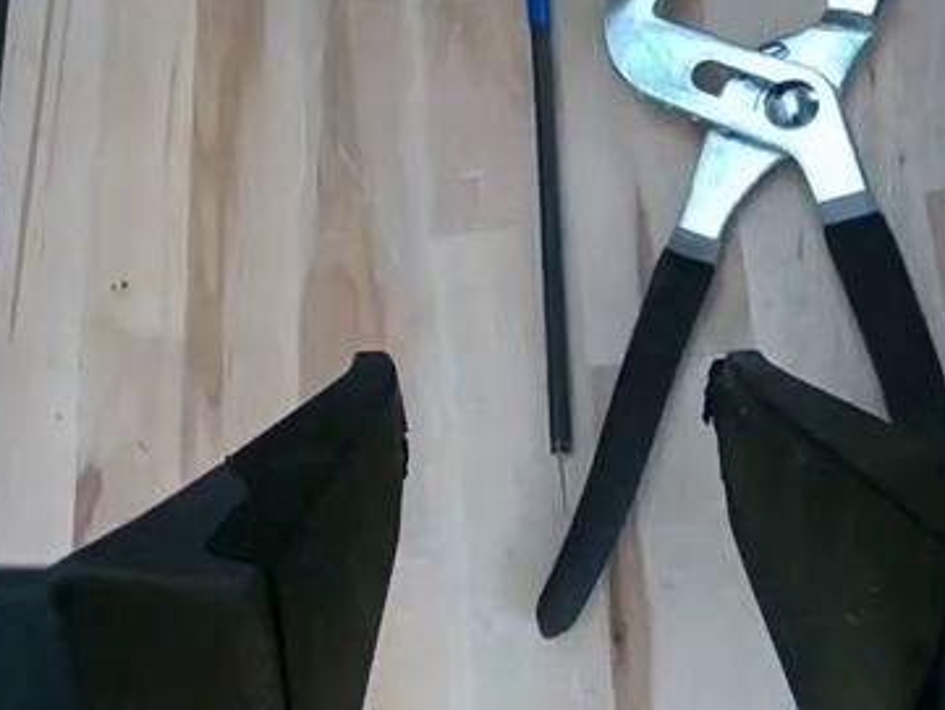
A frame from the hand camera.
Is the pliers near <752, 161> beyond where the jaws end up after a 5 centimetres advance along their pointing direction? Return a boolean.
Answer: true
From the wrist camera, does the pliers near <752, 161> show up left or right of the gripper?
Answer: right
